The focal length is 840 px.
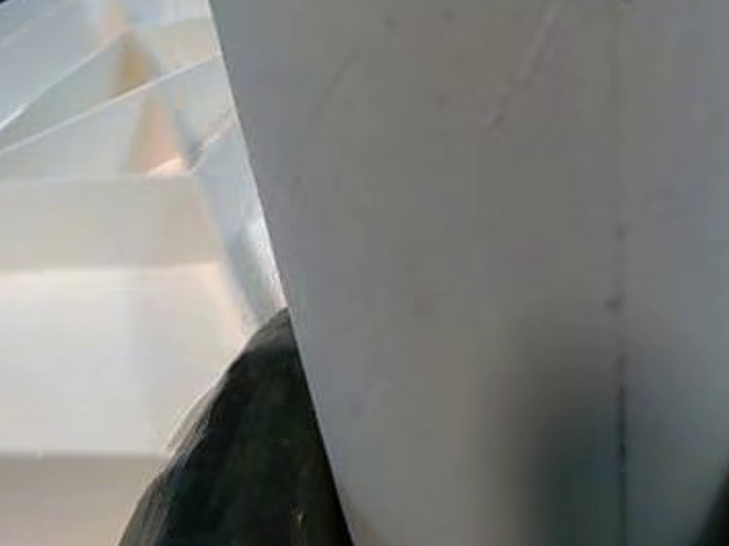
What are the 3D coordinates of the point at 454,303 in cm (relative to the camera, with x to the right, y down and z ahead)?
(0.6, 0.2, 5.4)

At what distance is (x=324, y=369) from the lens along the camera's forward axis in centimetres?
6.2

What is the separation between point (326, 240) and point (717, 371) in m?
0.03

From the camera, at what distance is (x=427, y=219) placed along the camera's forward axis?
0.173 feet

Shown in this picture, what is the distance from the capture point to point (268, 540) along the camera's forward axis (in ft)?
0.20

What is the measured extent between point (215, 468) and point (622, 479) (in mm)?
29

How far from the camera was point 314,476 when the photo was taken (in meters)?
0.07

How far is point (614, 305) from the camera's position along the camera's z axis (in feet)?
0.17

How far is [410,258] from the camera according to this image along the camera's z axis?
0.177 ft

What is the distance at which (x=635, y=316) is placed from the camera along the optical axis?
54 millimetres

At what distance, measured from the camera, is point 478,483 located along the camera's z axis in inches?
2.32

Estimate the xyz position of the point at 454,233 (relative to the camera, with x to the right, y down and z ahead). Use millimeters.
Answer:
(6, -3, 53)

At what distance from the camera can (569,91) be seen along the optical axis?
0.05m

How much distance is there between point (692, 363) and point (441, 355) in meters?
0.02

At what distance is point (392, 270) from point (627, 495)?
0.91 inches

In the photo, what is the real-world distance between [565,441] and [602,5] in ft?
0.09

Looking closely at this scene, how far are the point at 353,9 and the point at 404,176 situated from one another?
0.035ft

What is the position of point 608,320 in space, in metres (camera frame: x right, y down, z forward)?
(0.016, 0.003, 0.053)
